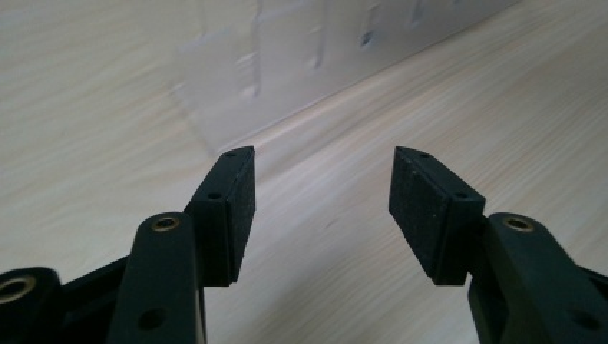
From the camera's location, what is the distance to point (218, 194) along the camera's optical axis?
3.02 inches

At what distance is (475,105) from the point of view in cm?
20.0

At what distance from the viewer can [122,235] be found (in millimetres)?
152

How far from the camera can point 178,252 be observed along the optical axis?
61 millimetres

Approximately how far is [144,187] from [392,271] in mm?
134

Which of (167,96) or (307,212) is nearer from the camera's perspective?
(307,212)

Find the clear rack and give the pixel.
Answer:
(301,65)

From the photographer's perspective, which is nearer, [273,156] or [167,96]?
[273,156]

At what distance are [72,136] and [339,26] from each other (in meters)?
0.168

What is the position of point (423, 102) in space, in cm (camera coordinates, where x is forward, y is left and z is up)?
(20.1, -7.8, 4.5)

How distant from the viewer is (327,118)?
0.636 ft

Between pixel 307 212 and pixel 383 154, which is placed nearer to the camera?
pixel 307 212

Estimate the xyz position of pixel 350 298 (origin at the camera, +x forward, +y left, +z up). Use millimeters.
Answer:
(135, -20, -55)

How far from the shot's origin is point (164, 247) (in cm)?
6.2

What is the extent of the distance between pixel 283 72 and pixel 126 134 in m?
0.104

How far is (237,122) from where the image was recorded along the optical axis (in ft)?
0.550

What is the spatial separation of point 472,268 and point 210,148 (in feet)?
0.477

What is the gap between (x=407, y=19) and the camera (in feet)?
0.625
